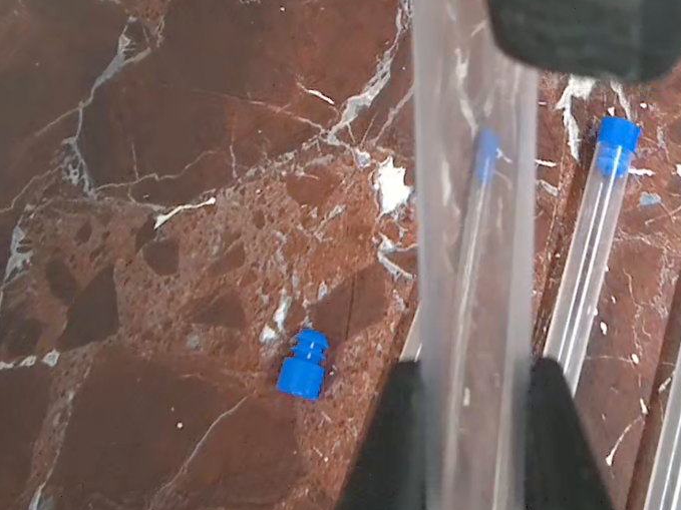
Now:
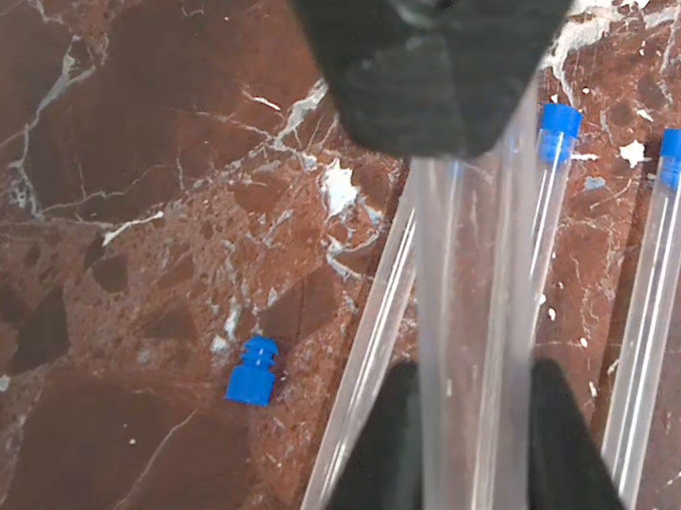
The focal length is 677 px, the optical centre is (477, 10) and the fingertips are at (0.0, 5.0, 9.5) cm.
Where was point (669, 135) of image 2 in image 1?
out of view
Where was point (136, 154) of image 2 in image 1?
[190, 139]
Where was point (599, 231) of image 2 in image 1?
[653, 248]
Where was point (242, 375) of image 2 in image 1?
[292, 367]
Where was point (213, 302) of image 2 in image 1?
[263, 291]
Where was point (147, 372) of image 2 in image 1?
[196, 357]
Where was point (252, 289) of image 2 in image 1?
[302, 281]
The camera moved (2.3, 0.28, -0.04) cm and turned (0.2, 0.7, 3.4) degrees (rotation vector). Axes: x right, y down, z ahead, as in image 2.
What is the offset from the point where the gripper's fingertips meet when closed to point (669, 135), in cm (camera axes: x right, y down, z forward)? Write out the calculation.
Same point in image 1: out of view, so can't triangulate
Depth ≈ 26.8 cm
Right of the camera ≈ 7.6 cm
Down from the camera ≈ 4.6 cm
From the fingertips = (right, down, depth) − fingertips = (7.6, 4.6, 26.8) − (0.0, 5.0, 9.5) = (7.6, -0.4, 17.3) cm
Would the fingertips close on that exact spot? no
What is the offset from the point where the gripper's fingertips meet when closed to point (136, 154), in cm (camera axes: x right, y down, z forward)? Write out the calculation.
Same point in image 1: (190, 139)
Lens distortion: small
Corrected for the turn = (190, 139) rotated by (-0.2, -0.7, -3.4) degrees = (188, 159)
Disparity in x = 188 − 136 = 52 px
Pixels from centre = 188 − 477 = -289 px
Depth = (focal length × move right − pixels from centre × move ahead) / disparity = (677 × 2.3 − (-289) × (-0.04)) / 52 = (1557.1 − 11.56) / 52 = 1545.54 / 52 = 29.7 cm
Right of the camera ≈ -14.9 cm
Down from the camera ≈ 5.9 cm
From the fingertips = (right, down, depth) − fingertips = (-14.9, 5.9, 29.7) − (0.0, 5.0, 9.5) = (-14.9, 0.9, 20.2) cm
Would the fingertips close on that exact spot? no
